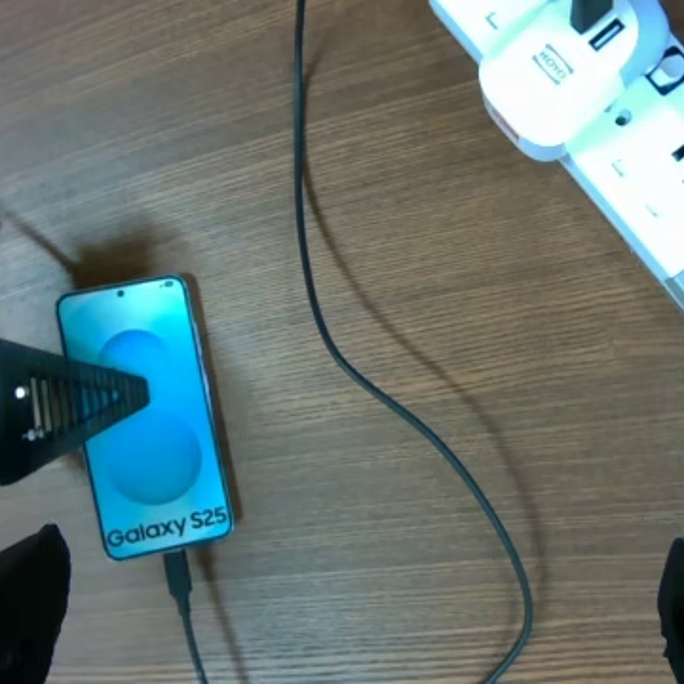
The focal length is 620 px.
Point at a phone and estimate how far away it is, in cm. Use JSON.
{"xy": [128, 323], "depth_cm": 33.9}
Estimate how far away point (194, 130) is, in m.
0.341
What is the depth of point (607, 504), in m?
0.296
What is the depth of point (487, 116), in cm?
30.4
